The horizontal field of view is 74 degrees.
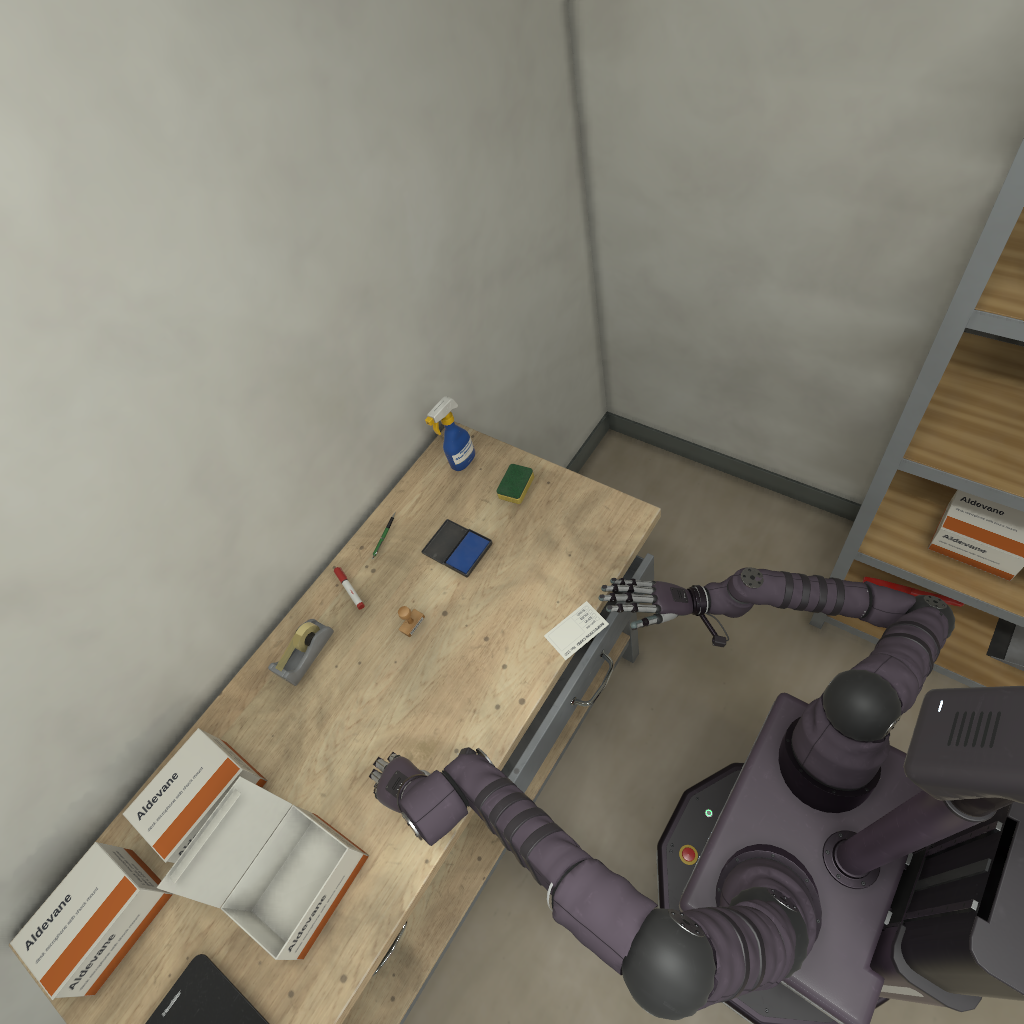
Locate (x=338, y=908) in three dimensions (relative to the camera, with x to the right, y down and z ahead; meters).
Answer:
(-0.325, 0.743, 1.270)

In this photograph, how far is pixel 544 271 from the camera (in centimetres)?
203.3

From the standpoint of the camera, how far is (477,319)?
6.063 ft

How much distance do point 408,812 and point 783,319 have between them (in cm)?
173.1

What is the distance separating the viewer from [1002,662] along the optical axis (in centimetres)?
204.5

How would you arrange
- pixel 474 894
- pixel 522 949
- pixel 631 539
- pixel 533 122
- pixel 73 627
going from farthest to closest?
pixel 522 949 > pixel 474 894 > pixel 533 122 > pixel 631 539 > pixel 73 627

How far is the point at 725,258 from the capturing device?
6.395ft

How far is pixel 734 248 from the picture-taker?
75.08 inches

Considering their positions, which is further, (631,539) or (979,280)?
(631,539)

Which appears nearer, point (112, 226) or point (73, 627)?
point (112, 226)

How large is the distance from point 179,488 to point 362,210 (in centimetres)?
66.1

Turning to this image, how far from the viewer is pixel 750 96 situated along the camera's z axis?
1572mm

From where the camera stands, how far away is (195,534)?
1.349m

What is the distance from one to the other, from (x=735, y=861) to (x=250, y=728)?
1027 mm

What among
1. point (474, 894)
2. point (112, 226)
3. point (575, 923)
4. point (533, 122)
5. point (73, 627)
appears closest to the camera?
point (575, 923)

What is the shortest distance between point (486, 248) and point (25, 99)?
1.065 metres

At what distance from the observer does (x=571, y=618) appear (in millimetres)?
1506

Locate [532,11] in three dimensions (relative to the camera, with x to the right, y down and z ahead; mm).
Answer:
(47, -1150, 1557)

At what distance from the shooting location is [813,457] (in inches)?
93.35

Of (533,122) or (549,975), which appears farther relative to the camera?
(549,975)

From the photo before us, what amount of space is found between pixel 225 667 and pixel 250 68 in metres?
1.198

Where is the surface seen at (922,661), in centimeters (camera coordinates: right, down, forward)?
(72.3, 26.3, 119.4)

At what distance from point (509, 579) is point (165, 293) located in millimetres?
900
